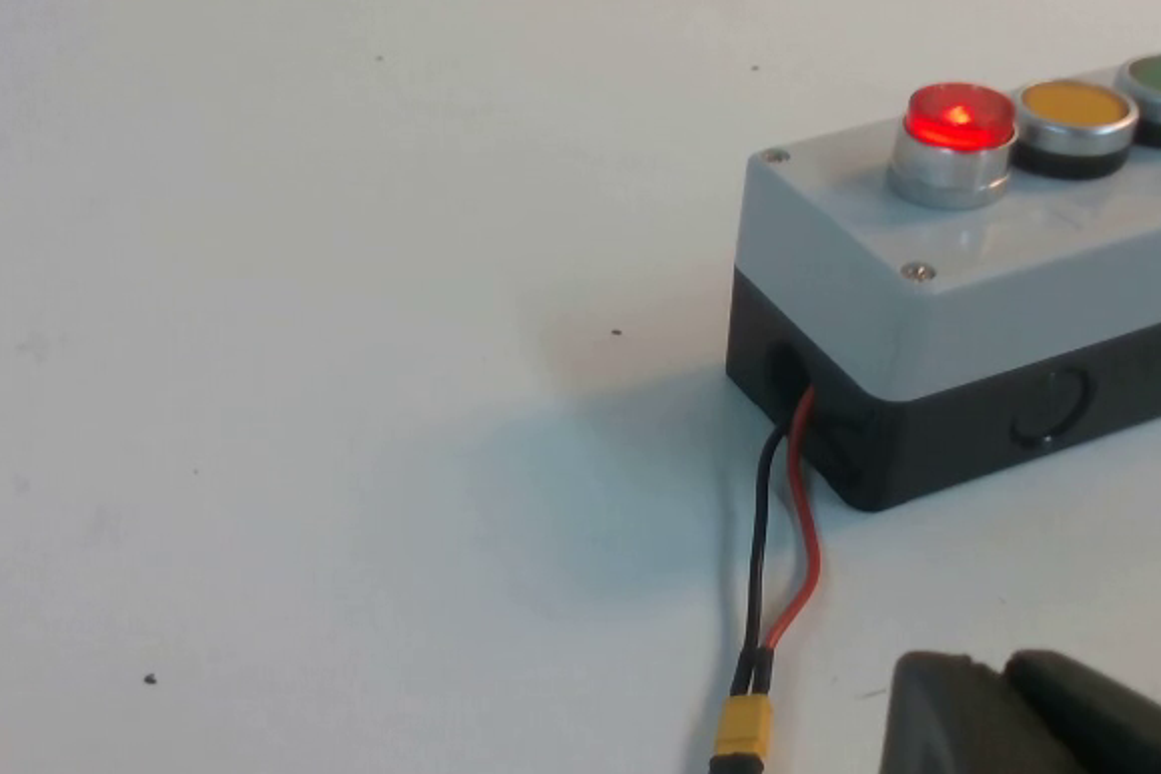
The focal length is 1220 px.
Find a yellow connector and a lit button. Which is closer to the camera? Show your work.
Yellow connector: pixel (750, 726), depth ≈ 24.5 cm
Lit button: pixel (957, 121), depth ≈ 27.3 cm
Comparison: 24.5 < 27.3
Closer: yellow connector
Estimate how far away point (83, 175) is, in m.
0.46
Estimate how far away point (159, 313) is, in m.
0.39
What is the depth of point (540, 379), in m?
0.35
